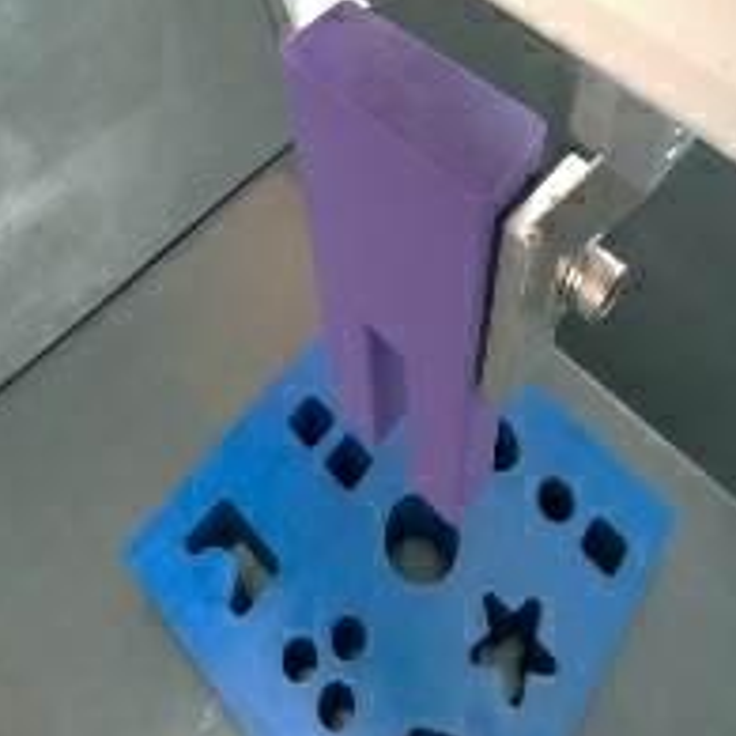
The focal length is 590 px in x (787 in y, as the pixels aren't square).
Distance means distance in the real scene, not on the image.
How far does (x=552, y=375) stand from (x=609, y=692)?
0.174 meters

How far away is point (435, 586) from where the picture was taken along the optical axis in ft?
1.056

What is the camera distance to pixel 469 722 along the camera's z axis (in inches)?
11.45

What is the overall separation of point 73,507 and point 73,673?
8.5cm

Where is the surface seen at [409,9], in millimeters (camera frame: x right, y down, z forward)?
(32, -204, 448)

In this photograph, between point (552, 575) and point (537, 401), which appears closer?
point (552, 575)

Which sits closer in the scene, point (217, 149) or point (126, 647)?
point (126, 647)

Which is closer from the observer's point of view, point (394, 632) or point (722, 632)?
point (394, 632)

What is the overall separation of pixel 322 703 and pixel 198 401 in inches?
7.85

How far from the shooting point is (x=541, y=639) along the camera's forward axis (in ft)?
1.010

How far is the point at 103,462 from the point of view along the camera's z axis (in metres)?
0.416

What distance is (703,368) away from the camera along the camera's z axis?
15.07 inches

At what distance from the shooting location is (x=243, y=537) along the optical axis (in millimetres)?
373

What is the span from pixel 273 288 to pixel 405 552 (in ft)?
0.656

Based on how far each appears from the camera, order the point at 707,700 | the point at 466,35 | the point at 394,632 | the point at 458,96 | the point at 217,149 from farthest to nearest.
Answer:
the point at 217,149 → the point at 466,35 → the point at 707,700 → the point at 394,632 → the point at 458,96

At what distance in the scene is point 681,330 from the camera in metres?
0.386

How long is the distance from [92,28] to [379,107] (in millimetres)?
452

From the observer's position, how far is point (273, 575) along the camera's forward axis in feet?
1.184

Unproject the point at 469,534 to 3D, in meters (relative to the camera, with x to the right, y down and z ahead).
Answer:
(0.059, 0.072, 0.335)

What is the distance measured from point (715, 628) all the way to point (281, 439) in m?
0.287

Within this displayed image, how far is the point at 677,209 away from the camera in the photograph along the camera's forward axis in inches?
14.30

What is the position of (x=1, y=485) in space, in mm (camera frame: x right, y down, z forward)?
(-250, 60, 409)

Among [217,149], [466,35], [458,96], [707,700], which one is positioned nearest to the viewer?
[458,96]
